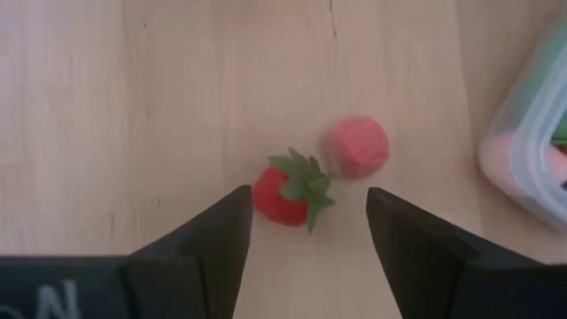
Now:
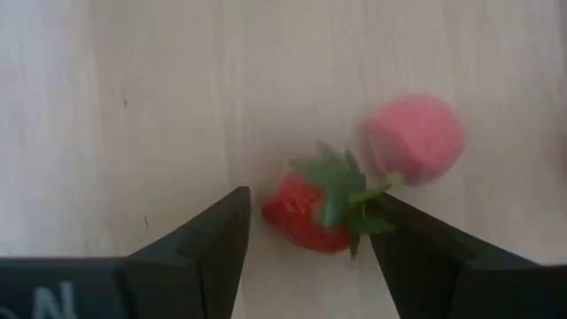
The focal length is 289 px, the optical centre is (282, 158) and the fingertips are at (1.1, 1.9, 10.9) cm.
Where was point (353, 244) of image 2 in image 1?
[310, 219]
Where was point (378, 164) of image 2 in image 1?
[332, 165]
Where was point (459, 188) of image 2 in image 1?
[389, 184]
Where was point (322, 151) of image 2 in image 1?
[292, 154]
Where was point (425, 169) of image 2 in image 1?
[361, 169]
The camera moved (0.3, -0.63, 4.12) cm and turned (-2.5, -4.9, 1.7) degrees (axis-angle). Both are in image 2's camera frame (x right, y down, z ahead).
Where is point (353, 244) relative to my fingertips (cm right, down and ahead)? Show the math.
Match in image 1: (310, 219)
Lens distortion: small
With the camera's turn undone = (310, 219) rotated by (2.5, 4.9, -1.7) degrees = (337, 205)
Shift in y = 205 - 244 = -39 px
Pixels from centre = 205 - 158 = 47 px
Depth = (focal length · move down - pixels from centre · move ahead) / shift = (289 · (-0.63) - 47 · 4.12) / (-39) = (-182.07 - 193.64) / (-39) = -375.71 / (-39) = 9.6 cm
Right of the camera = (x - centre x) · depth / focal length = (353 - 282) · 9.6 / 289 = 2.4 cm
Down from the camera = (y - centre y) · depth / focal length = (244 - 158) · 9.6 / 289 = 2.9 cm
Offset = (right, down, depth) - fingertips = (2.4, 2.9, 9.6) - (1.1, 1.9, 10.9) = (1.3, 1.0, -1.3) cm
Would closing now pinch that exact spot? yes
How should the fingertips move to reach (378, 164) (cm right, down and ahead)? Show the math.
Match in image 1: (332, 165)
Lens distortion: small
With the camera's turn undone = (332, 165) rotated by (2.5, 4.9, -1.7) degrees = (358, 151)
Shift in x = 358 - 378 = -20 px
Pixels from centre = 358 - 282 = 76 px
Depth = (focal length · move right - pixels from centre · move ahead) / shift = (289 · 0.3 - 76 · 4.12) / (-20) = (86.7 - 313.12) / (-20) = -226.42 / (-20) = 11.3 cm
Right of the camera = (x - centre x) · depth / focal length = (378 - 282) · 11.3 / 289 = 3.8 cm
Down from the camera = (y - centre y) · depth / focal length = (164 - 158) · 11.3 / 289 = 0.2 cm
Offset = (right, down, depth) - fingertips = (3.8, 0.2, 11.3) - (1.1, 1.9, 10.9) = (2.7, -1.7, 0.4) cm
Would closing now pinch that exact spot? maybe
